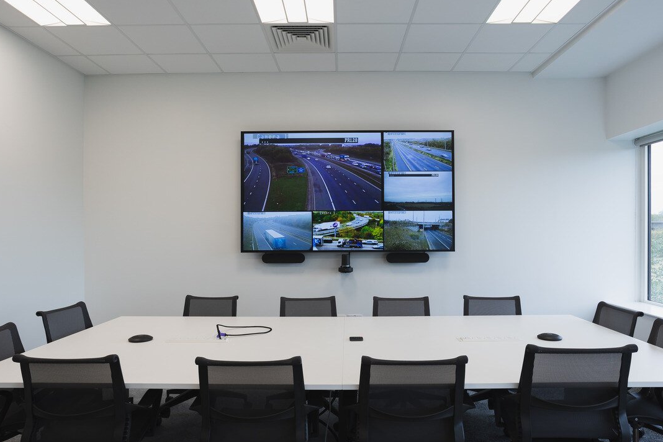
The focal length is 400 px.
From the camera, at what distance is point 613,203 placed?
4.76 metres

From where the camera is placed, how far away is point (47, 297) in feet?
13.6

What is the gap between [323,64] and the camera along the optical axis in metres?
4.50

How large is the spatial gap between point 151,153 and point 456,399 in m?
4.28

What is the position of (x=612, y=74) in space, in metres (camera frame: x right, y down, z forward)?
(3.24, -1.69, 4.67)

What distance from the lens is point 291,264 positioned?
4735 millimetres

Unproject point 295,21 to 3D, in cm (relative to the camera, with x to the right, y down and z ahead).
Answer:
(-33, -178, 358)

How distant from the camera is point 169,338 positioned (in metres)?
2.81

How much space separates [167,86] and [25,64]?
1.35 meters

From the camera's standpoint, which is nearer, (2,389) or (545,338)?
(2,389)

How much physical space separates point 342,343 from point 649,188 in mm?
4309

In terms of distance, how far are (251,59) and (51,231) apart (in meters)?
2.82

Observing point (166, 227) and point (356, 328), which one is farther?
point (166, 227)

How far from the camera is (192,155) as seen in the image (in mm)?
4764

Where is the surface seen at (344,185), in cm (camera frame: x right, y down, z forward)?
(14, -40, 463)

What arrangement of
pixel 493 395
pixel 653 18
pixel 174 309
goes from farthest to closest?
pixel 174 309, pixel 653 18, pixel 493 395

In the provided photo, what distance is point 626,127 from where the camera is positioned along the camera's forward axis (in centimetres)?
443

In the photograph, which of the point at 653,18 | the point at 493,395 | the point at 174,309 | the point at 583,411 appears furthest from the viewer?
the point at 174,309

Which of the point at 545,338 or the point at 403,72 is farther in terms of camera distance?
the point at 403,72

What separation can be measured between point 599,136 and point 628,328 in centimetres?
278

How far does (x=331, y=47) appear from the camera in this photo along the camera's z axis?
407 cm

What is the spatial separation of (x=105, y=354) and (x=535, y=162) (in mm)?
4710

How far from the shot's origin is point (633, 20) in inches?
137
